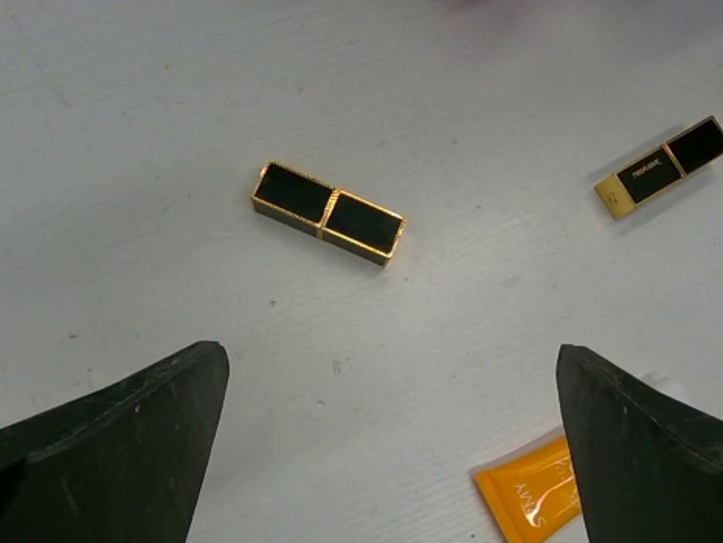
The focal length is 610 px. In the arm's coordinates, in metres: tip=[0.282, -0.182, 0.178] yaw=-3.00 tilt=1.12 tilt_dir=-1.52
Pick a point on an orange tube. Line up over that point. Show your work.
Orange tube: at (531, 492)
Where the gripper would land: (342, 396)
Gap right in the image ~ 0.092 m
Gap up in the image ~ -0.046 m
Image right, in the arm's axes = (cos(yaw), sin(yaw)) = (cos(-3.00), sin(-3.00)) = (-0.990, -0.141)
Image up, in the arm's axes = (-sin(yaw), cos(yaw)) = (0.141, -0.990)
Move = gap right * image right + gap up * image up = 0.092 * (-0.990, -0.141) + (-0.046) * (0.141, -0.990) = (-0.098, 0.033) m
Goal = tip + move = (0.282, -0.182) + (-0.098, 0.033) = (0.184, -0.149) m
Distance to move = sqrt((-0.098)**2 + 0.033**2) = 0.103 m
Lined up to begin with (within 0.02 m)? 0.103 >= 0.02, so no
